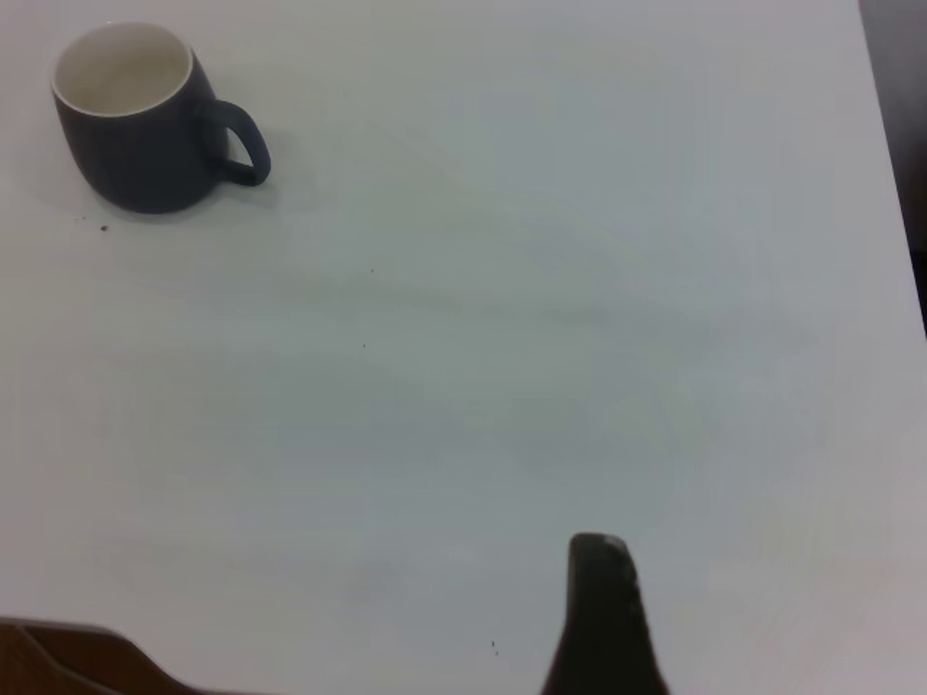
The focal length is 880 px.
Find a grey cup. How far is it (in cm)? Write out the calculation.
Pixel: (145, 116)
Endpoints: (67, 143), (214, 95)
Apparent span = √((214 - 67)² + (143 - 95)²) = 155 px
Physical span ≈ 9.1 cm
Depth = focal length · physical span / apparent span = 880 · 9.1 / 155 = 51.7 cm
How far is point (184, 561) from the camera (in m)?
0.468
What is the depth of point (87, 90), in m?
0.533
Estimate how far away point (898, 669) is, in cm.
44.9
